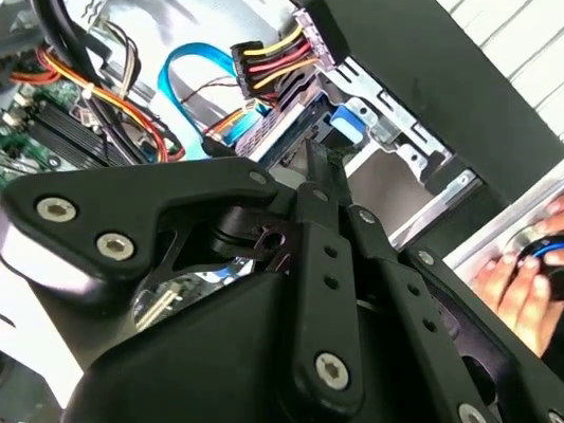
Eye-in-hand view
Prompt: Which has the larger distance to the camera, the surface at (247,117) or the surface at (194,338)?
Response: the surface at (247,117)

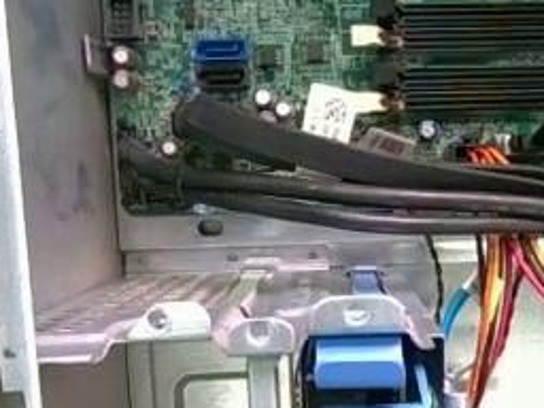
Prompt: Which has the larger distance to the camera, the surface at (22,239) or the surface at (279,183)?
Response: the surface at (279,183)

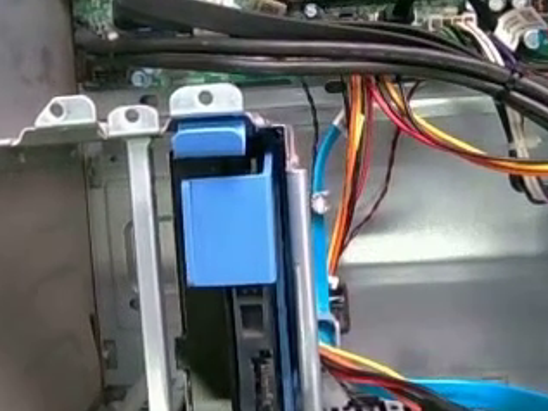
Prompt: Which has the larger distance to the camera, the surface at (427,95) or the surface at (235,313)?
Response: the surface at (427,95)

